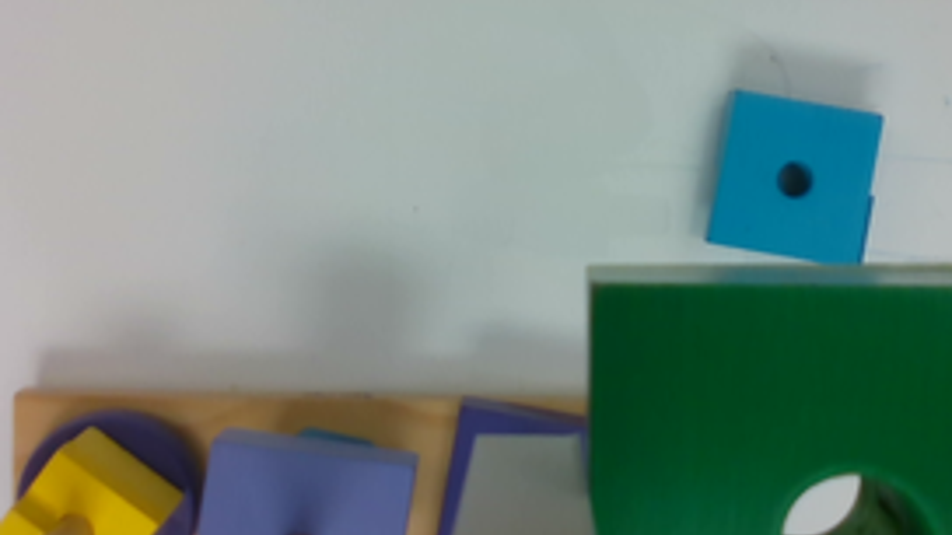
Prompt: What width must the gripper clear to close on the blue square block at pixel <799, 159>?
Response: It measures about 6.5 centimeters.

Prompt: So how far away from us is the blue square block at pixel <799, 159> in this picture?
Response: It's about 47.8 centimeters away.

